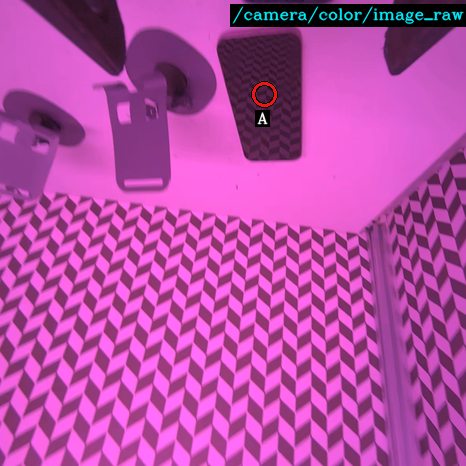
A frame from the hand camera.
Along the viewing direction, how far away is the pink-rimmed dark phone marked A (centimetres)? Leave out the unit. 26.1
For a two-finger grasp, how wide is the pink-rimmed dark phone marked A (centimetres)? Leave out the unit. 7.4
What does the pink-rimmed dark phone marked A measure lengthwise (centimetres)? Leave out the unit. 14.3
